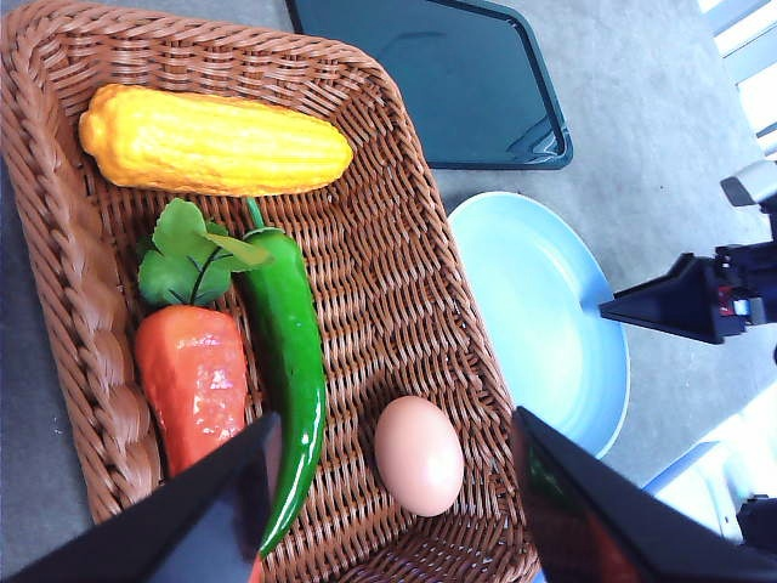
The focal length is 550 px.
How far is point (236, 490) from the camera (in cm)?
9.5
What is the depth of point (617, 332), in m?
0.46
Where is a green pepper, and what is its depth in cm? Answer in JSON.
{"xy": [289, 366], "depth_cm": 25.6}
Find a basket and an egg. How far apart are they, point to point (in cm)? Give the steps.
Basket: pixel (401, 279), depth ≈ 31.8 cm
Egg: pixel (419, 456), depth ≈ 27.4 cm
Difference in the image plane ≈ 8.9 cm
Depth difference = 31.8 - 27.4 = 4.4 cm
Straight-line distance = sqrt(difference in the image plane^2 + depth difference^2) = sqrt(8.9^2 + 4.4^2) = 9.9 cm
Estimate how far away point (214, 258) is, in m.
0.23
